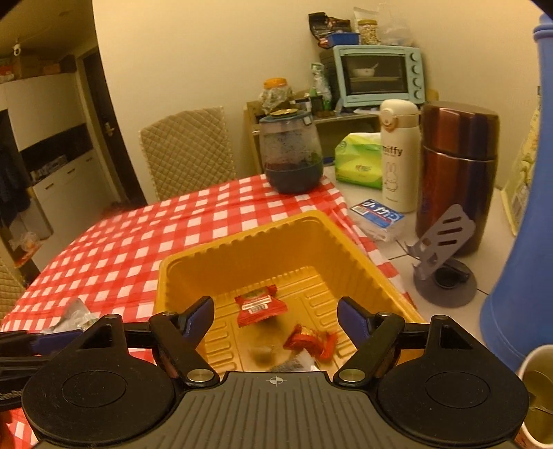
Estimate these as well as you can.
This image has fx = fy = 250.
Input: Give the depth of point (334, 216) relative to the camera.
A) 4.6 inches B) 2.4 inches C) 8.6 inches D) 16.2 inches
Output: D
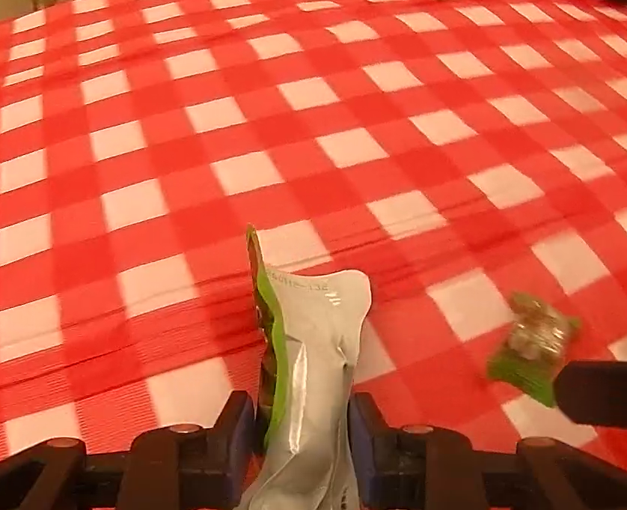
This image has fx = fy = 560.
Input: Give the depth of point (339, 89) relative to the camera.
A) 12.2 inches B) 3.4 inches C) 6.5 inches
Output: A
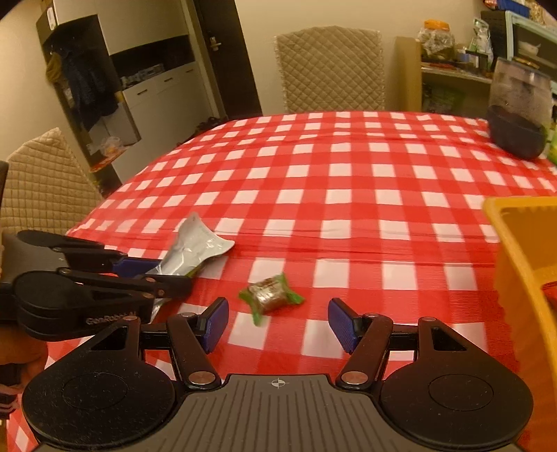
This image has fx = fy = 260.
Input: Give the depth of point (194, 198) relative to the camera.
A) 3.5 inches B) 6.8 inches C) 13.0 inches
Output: C
